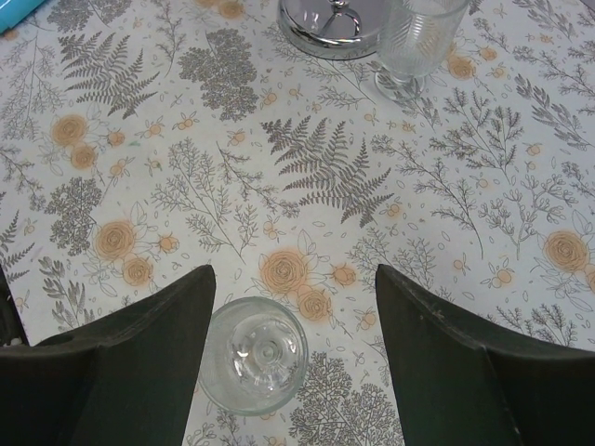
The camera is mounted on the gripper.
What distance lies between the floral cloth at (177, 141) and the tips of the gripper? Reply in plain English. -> The separation between the fingertips and the floral cloth measures 295 mm.
